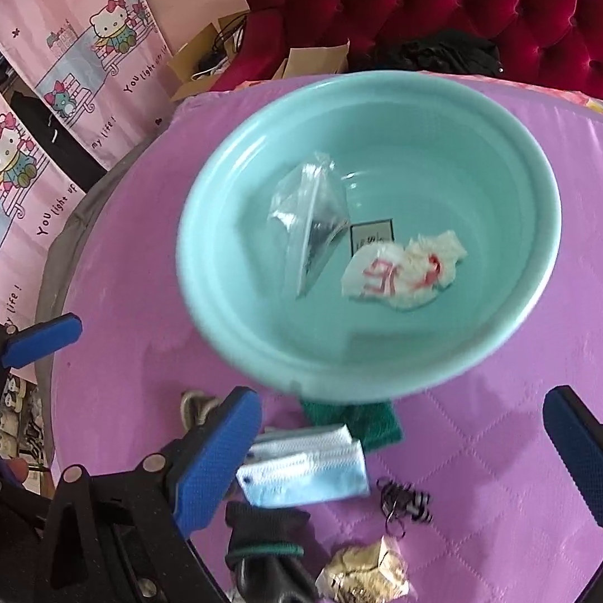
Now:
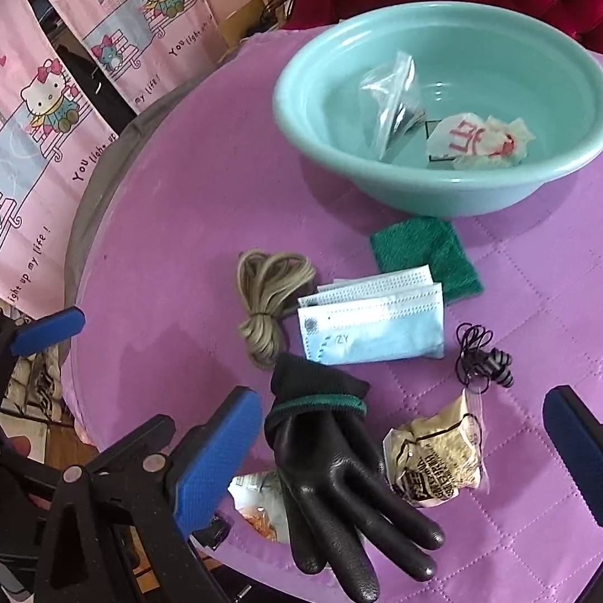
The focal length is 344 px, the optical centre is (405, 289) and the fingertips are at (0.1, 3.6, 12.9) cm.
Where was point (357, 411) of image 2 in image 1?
[295, 555]
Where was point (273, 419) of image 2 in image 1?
[230, 559]
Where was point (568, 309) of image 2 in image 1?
[492, 447]
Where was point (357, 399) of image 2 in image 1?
[294, 545]
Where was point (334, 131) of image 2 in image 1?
[253, 250]
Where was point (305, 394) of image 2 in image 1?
[251, 543]
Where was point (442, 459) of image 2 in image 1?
[367, 589]
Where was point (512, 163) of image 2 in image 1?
[438, 291]
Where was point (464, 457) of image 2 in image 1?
[385, 587]
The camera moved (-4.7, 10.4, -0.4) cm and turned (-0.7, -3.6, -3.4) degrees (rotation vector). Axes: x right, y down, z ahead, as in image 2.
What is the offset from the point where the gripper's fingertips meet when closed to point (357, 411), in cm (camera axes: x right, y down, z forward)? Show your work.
Same point in image 1: (295, 555)
Lens distortion: too large to triangulate
Depth by eye ≈ 18.3 cm
Right of the camera ≈ -2.7 cm
Down from the camera ≈ 6.8 cm
Offset = (right, down, depth) − fingertips = (-2.7, 6.8, 18.3) − (0.1, 3.6, 12.9) = (-2.8, 3.2, 5.4) cm
Between the fingers? no
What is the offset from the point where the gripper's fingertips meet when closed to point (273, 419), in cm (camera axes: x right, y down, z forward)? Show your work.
Same point in image 1: (230, 559)
Lens distortion: too large to triangulate
Depth by eye ≈ 17.1 cm
Right of the camera ≈ -7.3 cm
Down from the camera ≈ 7.1 cm
Offset = (right, down, depth) − fingertips = (-7.3, 7.1, 17.1) − (0.1, 3.6, 12.9) = (-7.4, 3.5, 4.2) cm
Between the fingers? no
